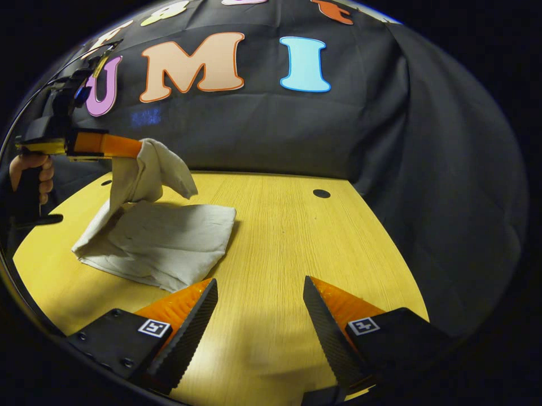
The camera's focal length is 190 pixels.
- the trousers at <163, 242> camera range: 277 millimeters
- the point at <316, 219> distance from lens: 432 millimeters
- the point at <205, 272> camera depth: 254 millimeters
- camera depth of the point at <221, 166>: 642 millimeters
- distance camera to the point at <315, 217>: 434 millimeters
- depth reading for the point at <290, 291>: 247 millimeters
